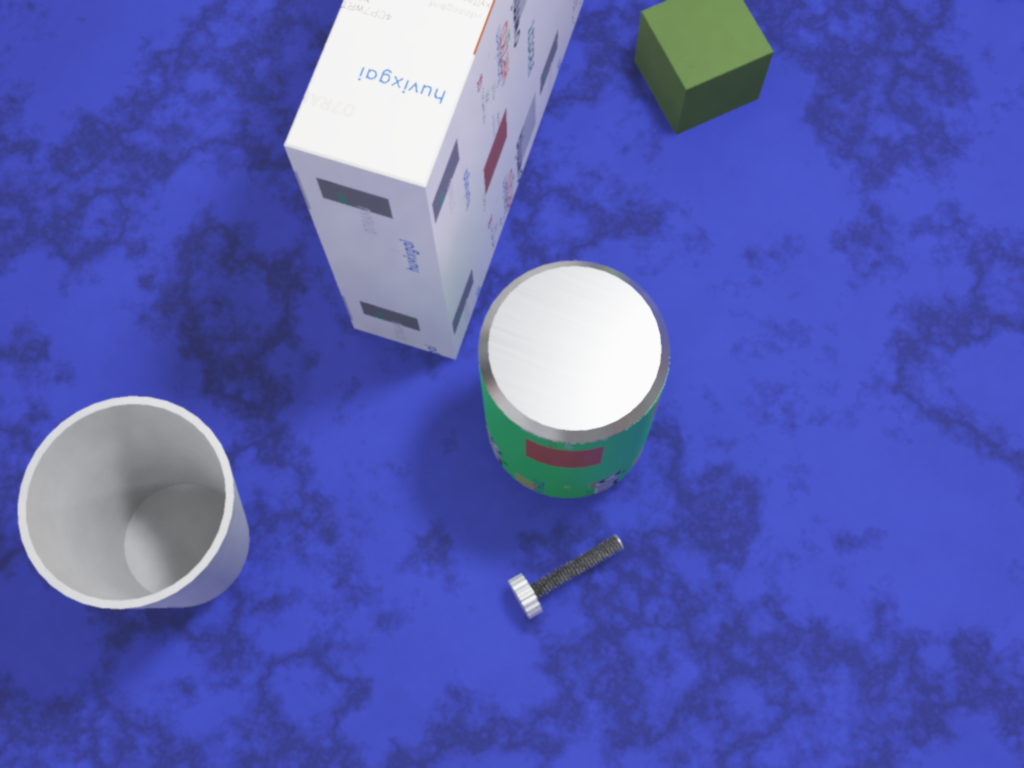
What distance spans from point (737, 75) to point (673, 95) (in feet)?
0.10

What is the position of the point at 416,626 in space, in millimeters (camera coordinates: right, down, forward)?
(-42, 107, 602)

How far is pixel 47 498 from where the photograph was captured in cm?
54.1

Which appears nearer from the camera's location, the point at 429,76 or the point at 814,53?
the point at 429,76

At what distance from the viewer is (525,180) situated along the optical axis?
2.173 ft

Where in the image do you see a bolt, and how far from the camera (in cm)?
(560, 575), 59.5 cm

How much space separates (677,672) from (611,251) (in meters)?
0.20

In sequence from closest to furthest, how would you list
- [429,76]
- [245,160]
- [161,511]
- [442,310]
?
[429,76], [442,310], [161,511], [245,160]

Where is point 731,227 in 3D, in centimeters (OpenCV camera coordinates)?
(10.5, -7.5, 65.4)

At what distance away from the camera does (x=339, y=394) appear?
633 mm

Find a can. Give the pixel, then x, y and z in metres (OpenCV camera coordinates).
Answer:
[571,376], at (0.023, -0.003, 0.519)

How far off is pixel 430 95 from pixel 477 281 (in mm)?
174

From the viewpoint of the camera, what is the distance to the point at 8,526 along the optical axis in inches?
24.30

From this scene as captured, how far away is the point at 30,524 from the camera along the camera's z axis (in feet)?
1.72

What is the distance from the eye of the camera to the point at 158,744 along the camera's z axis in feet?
1.93

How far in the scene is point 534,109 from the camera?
0.64 m

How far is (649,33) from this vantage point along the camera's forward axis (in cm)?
63.9

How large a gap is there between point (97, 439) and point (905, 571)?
35.2 cm
